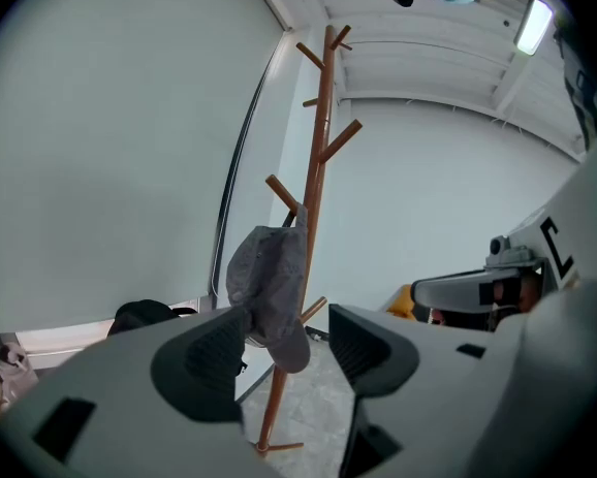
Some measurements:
- the spot at pixel 349,251 z distance from camera: 1424 mm.
- Euclidean the spot at pixel 153,157–the stand near 314,174: 506 mm.
- the cap near 265,285 observed depth: 220 mm.
- larger camera distance the spot at pixel 337,182 or the spot at pixel 186,134: The spot at pixel 337,182.
